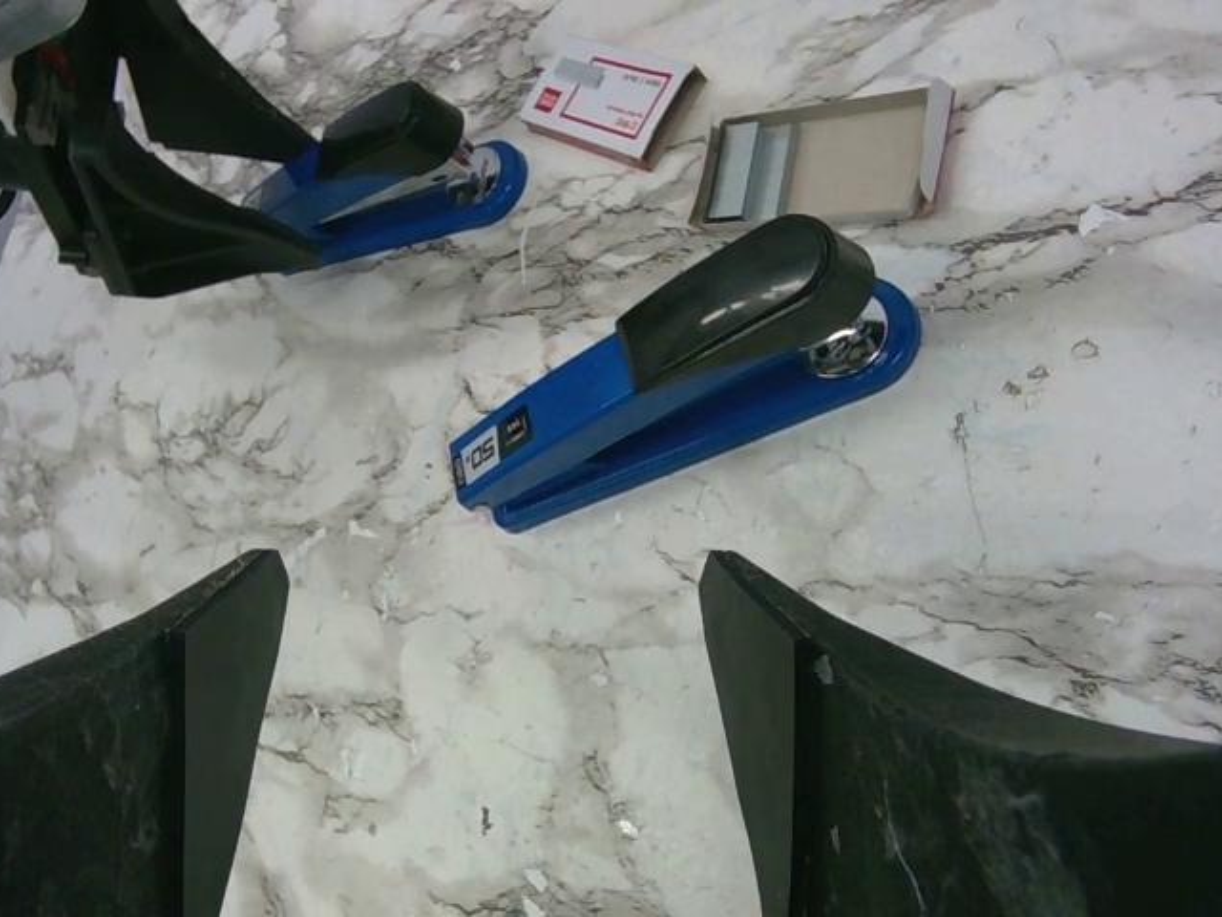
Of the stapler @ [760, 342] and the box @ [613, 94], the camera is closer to the stapler.
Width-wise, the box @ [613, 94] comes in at 0.042 m.
